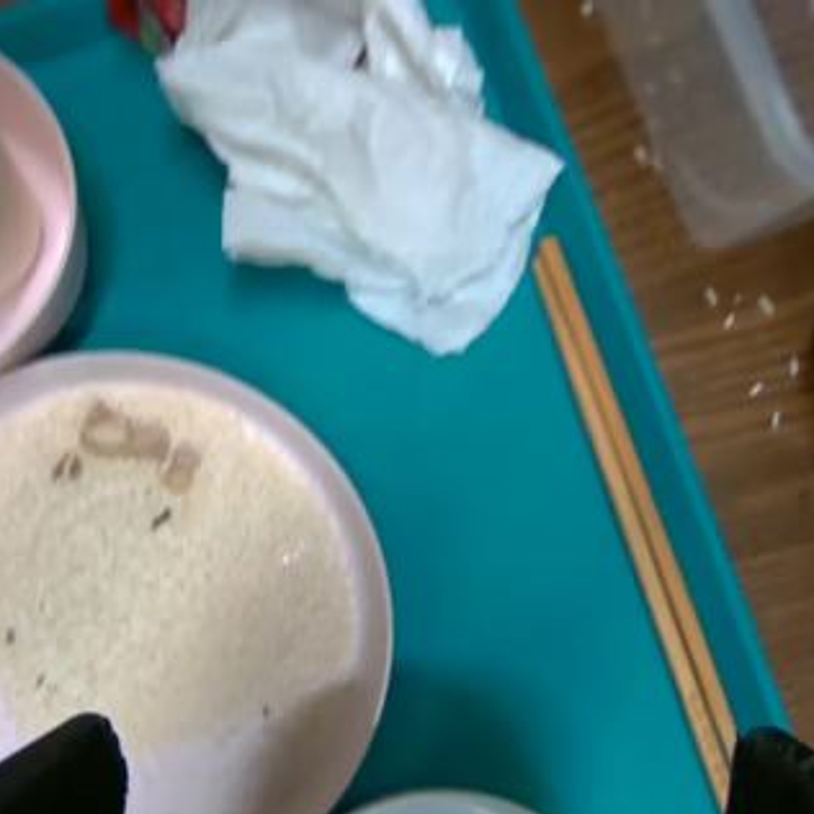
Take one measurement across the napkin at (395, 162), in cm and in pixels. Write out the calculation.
Actual size ~ 13.5 cm
Edge pixels: (165, 54), (533, 227)
Apparent size = sqrt((533 - 165)**2 + (227 - 54)**2) = 407 px
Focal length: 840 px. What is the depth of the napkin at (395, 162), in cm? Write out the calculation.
Depth = focal length * actual size / apparent size = 840 * 13.5 / 407 = 27.9 cm
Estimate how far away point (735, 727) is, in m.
0.303
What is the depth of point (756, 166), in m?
0.252
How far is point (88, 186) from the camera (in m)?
0.303
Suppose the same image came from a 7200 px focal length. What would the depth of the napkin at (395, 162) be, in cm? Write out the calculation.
Depth = focal length * actual size / apparent size = 7200 * 13.5 / 407 = 238.8 cm
